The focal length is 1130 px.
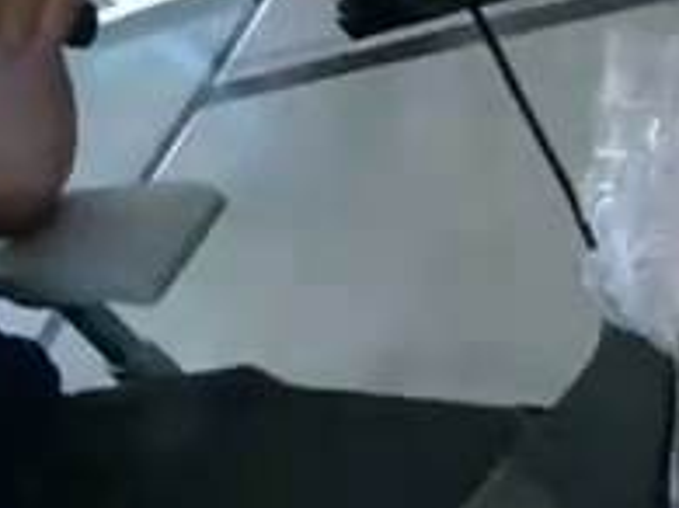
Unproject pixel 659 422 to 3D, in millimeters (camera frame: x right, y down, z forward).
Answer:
(23, 12, 79)

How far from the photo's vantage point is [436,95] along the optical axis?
7.236 feet

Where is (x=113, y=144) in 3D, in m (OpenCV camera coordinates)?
(-0.555, -0.283, 3.028)

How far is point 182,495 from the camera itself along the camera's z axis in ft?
2.432

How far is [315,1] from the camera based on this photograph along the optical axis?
9.353ft

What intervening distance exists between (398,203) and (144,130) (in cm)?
110.6

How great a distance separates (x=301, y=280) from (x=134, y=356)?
1.145 meters

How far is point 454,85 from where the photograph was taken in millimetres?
2186

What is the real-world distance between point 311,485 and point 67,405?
252 mm

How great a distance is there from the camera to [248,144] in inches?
101.10

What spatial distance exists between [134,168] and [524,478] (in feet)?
9.292

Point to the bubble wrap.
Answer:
(656, 273)

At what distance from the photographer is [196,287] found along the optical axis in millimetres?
2282

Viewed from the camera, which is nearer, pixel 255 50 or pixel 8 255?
pixel 8 255

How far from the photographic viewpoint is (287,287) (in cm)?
208.7

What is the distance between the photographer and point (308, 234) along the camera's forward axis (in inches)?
85.09
